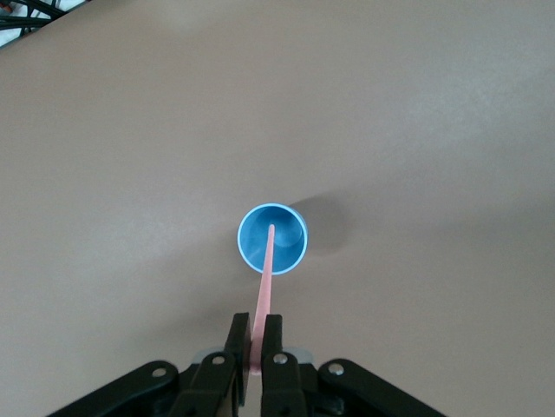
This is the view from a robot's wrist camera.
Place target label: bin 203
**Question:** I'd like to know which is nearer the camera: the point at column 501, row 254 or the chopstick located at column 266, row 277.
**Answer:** The chopstick located at column 266, row 277 is closer to the camera.

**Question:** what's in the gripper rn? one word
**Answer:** Stick

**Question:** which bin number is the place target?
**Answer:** The place target is bin 203.

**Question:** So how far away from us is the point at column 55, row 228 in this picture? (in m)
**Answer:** Approximately 0.521 m.

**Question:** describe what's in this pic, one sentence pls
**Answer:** A black gripper holds a thin pink stick with its tip over a blue cup on a plain greyish-beige surface.

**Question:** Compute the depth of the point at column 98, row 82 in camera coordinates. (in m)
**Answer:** Somewhere near 0.497 m.

